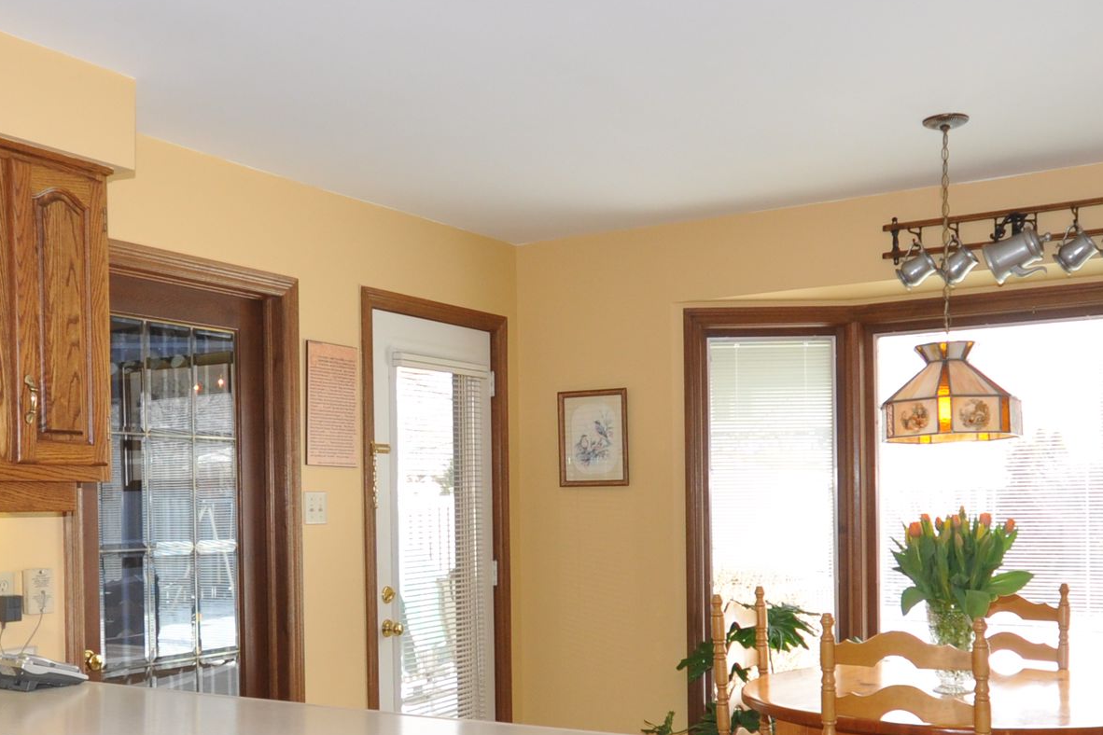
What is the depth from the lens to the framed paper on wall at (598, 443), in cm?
527.0
